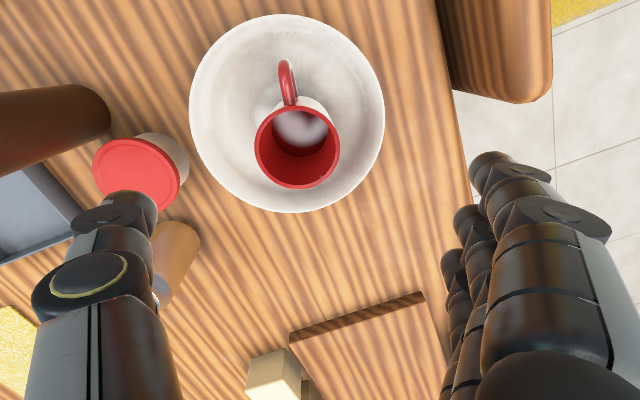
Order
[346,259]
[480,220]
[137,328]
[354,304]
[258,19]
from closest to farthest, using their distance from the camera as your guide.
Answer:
[137,328] < [480,220] < [258,19] < [346,259] < [354,304]

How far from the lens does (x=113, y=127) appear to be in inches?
13.08

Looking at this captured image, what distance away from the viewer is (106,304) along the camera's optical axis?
80 mm

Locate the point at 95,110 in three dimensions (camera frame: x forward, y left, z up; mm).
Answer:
(300, 232, 92)

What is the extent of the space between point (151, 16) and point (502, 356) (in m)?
0.372

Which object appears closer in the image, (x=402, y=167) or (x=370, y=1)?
(x=370, y=1)

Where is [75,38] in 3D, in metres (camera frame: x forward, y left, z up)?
(0.292, 0.246, 0.163)

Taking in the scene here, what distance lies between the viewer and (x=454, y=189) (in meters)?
0.383

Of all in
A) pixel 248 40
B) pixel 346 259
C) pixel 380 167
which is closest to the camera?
pixel 248 40

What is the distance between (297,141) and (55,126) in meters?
0.219

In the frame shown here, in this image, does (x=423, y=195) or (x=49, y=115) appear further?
(x=423, y=195)

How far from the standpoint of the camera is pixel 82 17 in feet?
0.934

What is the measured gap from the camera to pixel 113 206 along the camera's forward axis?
0.131m

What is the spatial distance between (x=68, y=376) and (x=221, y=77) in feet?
0.918

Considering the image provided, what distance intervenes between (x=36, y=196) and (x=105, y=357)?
1.404 feet

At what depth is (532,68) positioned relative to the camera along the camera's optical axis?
0.246 metres

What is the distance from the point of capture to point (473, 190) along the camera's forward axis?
3.985 ft

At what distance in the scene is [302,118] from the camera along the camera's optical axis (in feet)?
1.058

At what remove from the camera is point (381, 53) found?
1.011 feet

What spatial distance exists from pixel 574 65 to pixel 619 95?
23.2cm

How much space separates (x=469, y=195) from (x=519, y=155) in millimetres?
978

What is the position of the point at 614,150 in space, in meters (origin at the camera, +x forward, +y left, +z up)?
(1.157, -1.174, 0.197)

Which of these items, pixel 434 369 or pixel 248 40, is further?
pixel 434 369
